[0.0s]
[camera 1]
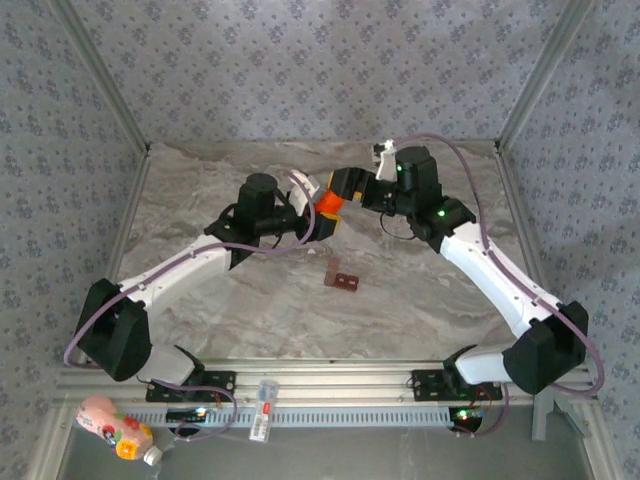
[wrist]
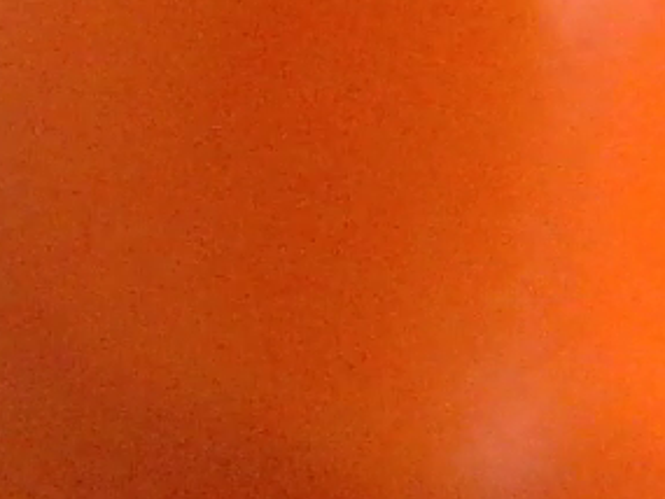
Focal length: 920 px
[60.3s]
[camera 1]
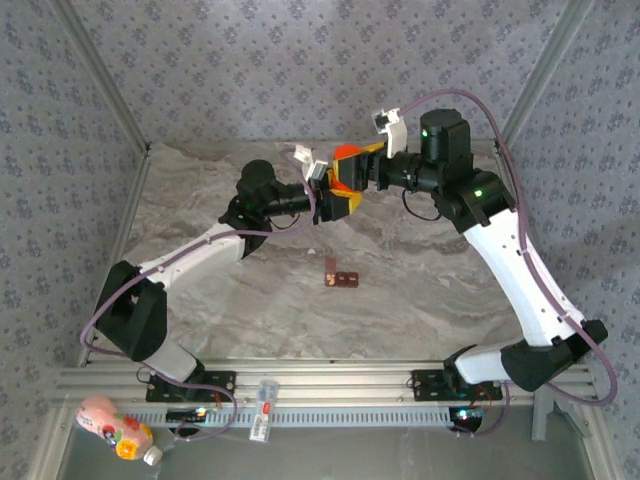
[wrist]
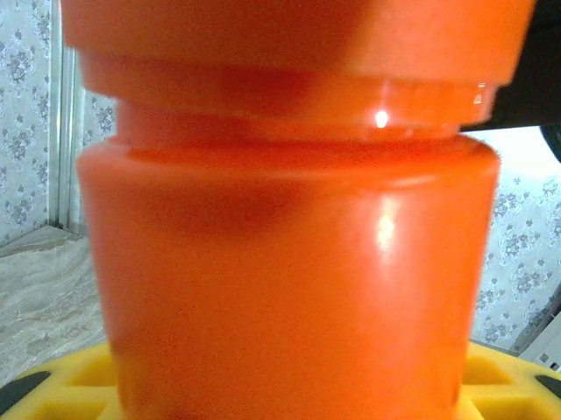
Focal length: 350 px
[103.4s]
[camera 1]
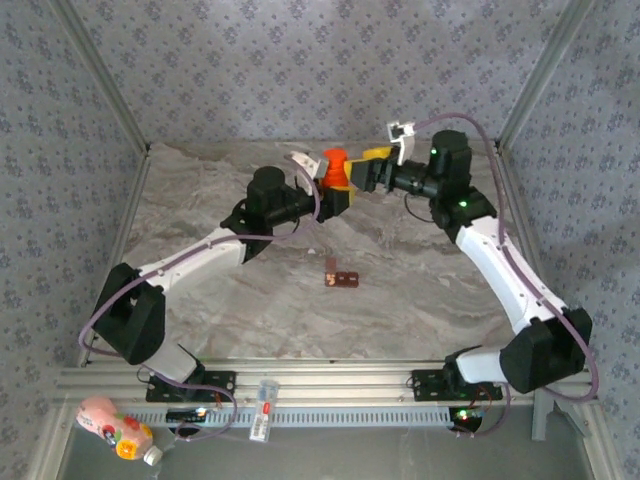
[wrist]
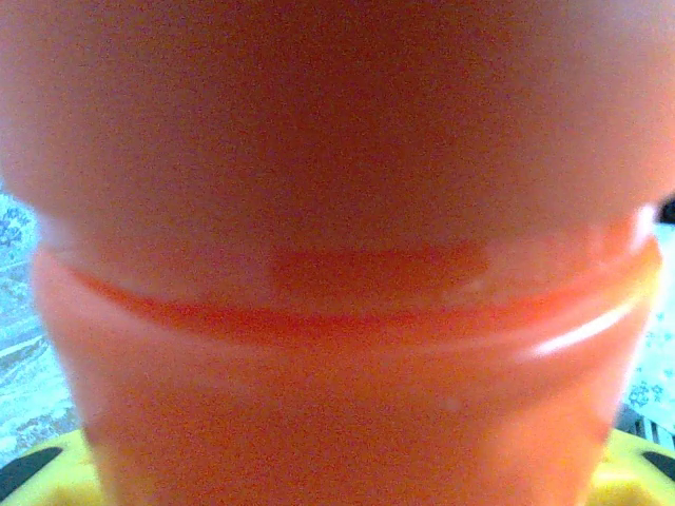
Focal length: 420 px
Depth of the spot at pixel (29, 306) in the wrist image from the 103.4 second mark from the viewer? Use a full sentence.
The camera depth at the spot at pixel (29, 306) in the wrist image from the 103.4 second mark is 0.418 m.
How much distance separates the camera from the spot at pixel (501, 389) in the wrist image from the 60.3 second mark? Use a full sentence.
The range from the camera to the spot at pixel (501, 389) in the wrist image from the 60.3 second mark is 0.058 m.
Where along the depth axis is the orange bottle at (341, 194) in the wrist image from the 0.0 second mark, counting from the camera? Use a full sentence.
The distance from the camera to the orange bottle at (341, 194) in the wrist image from the 0.0 second mark comes out to 0.044 m.
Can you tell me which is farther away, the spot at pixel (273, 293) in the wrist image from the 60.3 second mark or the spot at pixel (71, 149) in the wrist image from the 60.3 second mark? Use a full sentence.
Of the spot at pixel (273, 293) in the wrist image from the 60.3 second mark and the spot at pixel (71, 149) in the wrist image from the 60.3 second mark, the one farther from the camera is the spot at pixel (71, 149) in the wrist image from the 60.3 second mark.
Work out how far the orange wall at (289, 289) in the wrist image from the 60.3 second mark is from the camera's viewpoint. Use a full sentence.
Along the camera's viewing axis, the orange wall at (289, 289) in the wrist image from the 60.3 second mark is 0.044 m out.
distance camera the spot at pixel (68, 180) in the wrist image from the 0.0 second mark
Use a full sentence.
The camera is separated from the spot at pixel (68, 180) in the wrist image from the 0.0 second mark by 0.046 m.
